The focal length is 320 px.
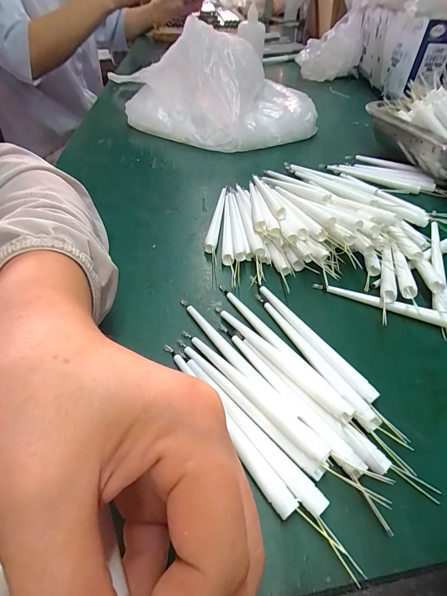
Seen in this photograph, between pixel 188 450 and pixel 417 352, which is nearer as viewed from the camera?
pixel 188 450

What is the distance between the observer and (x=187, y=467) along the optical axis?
88 millimetres

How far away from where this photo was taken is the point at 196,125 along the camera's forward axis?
452 millimetres

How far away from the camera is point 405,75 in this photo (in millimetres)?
578

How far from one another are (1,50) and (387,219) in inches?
30.87

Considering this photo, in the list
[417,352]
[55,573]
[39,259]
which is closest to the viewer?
[55,573]

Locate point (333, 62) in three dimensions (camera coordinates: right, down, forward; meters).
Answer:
(0.228, -0.489, 0.671)

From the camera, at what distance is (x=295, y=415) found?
0.635 ft

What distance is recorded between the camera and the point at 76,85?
0.84 meters

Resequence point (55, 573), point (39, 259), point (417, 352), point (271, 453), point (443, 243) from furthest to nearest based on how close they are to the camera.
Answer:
1. point (443, 243)
2. point (417, 352)
3. point (271, 453)
4. point (39, 259)
5. point (55, 573)

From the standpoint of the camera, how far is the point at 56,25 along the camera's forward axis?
2.462 ft

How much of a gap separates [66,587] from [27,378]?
53 millimetres

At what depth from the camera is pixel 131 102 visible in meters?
0.50

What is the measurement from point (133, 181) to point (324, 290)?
26.2 cm

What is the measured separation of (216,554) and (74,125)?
1.02m

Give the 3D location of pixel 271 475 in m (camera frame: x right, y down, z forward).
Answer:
(0.026, 0.095, 0.173)

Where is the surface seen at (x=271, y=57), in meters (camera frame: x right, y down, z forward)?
(0.128, -0.634, 0.855)

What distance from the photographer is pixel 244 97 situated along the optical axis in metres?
0.49

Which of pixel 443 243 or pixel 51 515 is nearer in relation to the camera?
pixel 51 515

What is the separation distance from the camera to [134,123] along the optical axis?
0.49 metres

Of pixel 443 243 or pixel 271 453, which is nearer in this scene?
pixel 271 453

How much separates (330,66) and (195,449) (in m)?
0.82
